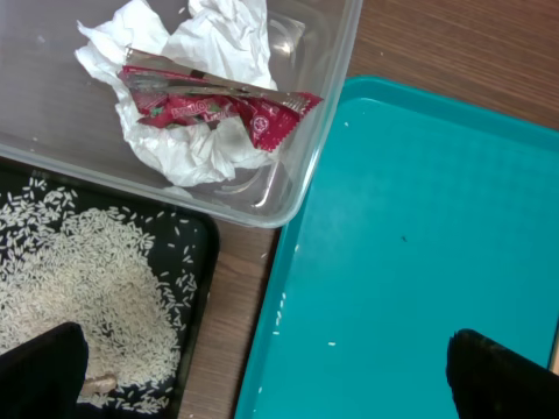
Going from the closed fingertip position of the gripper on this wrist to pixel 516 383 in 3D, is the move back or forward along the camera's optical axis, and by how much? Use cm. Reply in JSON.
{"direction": "back", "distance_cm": 2.4}

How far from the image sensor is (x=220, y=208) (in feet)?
0.92

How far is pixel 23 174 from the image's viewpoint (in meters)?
0.29

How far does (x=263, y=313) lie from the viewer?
1.024 ft

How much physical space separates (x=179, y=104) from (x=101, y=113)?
8.6 cm

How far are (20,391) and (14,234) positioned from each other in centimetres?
27.3

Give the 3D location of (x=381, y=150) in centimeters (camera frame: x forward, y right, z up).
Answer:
(33.1, 8.8, 5.1)

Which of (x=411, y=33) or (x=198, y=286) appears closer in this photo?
(x=198, y=286)

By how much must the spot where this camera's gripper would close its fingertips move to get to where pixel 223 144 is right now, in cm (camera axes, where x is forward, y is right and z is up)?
(18.2, -3.8, 8.1)

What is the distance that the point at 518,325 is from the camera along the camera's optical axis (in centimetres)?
34.8

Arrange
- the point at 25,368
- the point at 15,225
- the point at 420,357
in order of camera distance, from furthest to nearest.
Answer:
1. the point at 420,357
2. the point at 15,225
3. the point at 25,368

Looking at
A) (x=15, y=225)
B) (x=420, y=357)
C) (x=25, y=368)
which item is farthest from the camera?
(x=420, y=357)

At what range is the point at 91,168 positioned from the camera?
301mm

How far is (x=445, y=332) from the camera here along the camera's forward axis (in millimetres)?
339

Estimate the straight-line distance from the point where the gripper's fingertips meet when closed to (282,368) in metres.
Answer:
0.25

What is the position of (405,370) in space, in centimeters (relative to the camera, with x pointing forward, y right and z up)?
(33.4, 11.1, -14.2)

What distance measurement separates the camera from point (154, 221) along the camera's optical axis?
304 millimetres

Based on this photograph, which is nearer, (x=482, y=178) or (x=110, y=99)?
(x=110, y=99)

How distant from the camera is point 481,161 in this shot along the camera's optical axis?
1.128ft

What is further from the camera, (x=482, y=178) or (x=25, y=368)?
(x=482, y=178)

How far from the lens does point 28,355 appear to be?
0.07m

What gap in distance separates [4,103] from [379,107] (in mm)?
308

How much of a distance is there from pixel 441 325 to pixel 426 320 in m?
0.01

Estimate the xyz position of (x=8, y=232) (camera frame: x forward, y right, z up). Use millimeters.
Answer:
(289, -213, -18)

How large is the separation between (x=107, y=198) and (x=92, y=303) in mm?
85

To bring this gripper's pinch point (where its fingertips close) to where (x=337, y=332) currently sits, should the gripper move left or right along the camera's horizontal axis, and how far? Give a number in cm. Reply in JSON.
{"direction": "right", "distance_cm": 5.3}

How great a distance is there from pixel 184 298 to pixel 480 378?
25.9 centimetres
